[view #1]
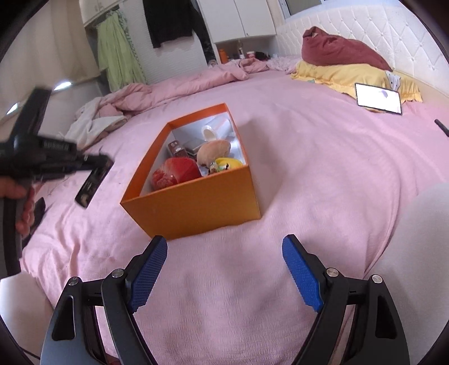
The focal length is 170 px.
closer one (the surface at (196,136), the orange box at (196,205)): The orange box at (196,205).
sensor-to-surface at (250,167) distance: 23.4 cm.
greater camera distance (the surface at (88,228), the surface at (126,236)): The surface at (88,228).
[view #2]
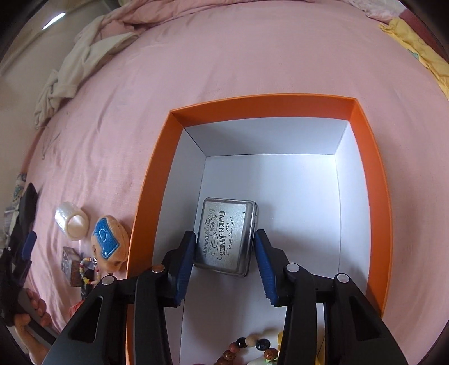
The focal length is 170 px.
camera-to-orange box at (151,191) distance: 10.1 cm.
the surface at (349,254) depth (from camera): 8.7 cm.
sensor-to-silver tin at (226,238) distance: 10.8 cm.
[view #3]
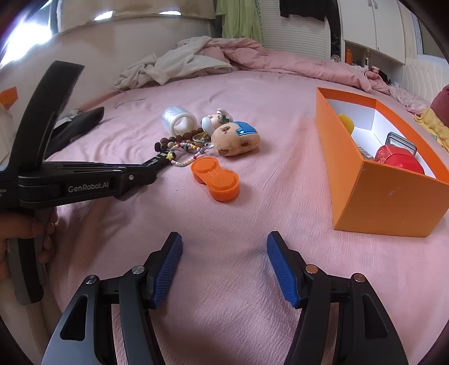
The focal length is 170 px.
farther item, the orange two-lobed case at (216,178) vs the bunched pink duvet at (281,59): The bunched pink duvet.
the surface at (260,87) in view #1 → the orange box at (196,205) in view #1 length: 70.5 cm.
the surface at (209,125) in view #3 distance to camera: 20.8 cm.
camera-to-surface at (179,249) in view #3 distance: 11.0 cm.
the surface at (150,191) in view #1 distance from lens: 19.9 cm.
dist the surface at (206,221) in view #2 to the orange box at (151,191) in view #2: 4.2 cm.
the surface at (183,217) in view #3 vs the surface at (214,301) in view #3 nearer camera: The surface at (214,301) in view #3.
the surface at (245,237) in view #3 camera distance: 11.9 cm.
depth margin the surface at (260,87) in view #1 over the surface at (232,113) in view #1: 21.1 cm.
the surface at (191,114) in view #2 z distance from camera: 11.0 cm.
